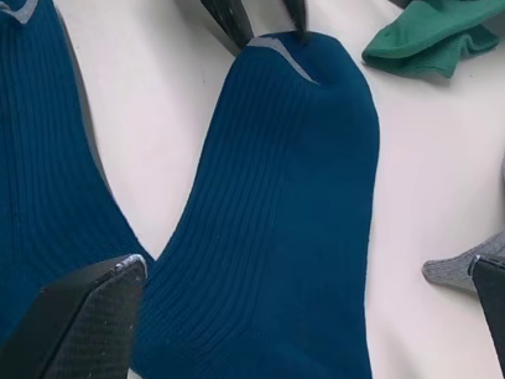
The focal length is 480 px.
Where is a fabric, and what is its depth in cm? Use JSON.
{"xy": [250, 351], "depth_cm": 17.4}
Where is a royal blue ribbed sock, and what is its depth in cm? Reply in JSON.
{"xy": [8, 208], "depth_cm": 18.4}
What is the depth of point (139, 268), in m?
0.100
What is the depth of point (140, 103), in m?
0.223
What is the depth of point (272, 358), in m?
0.174
